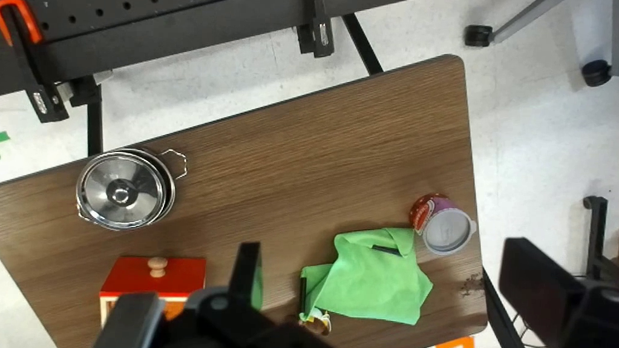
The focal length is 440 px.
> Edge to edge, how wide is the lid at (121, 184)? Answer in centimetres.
10 centimetres
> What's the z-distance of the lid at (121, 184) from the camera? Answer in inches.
20 inches
